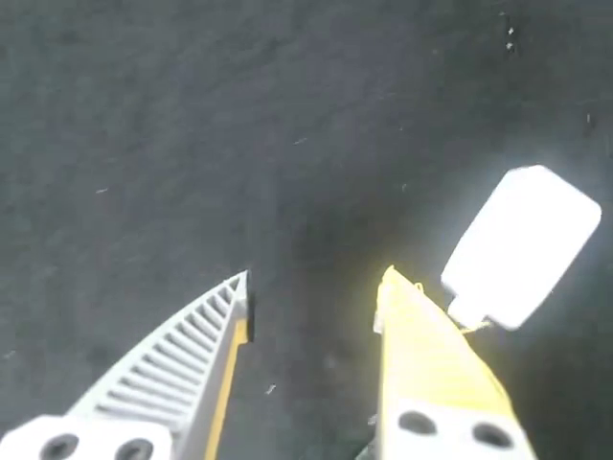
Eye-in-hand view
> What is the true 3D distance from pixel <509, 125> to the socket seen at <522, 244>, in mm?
48 millimeters
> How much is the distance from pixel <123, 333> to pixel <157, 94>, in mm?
90 millimeters
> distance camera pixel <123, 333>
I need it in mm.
161 millimeters
